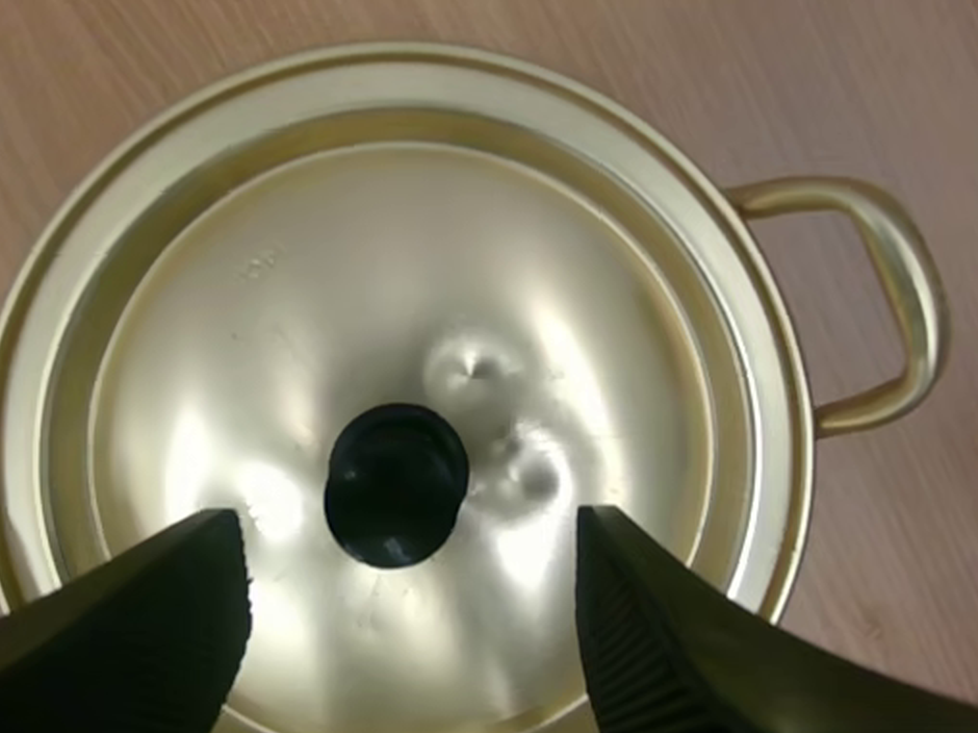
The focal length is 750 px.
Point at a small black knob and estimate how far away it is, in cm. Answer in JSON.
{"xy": [397, 466], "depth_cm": 13.5}
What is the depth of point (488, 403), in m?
0.152
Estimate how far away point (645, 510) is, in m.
0.157
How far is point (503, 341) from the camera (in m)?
0.152
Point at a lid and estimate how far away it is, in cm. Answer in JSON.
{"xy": [382, 274], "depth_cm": 15.3}
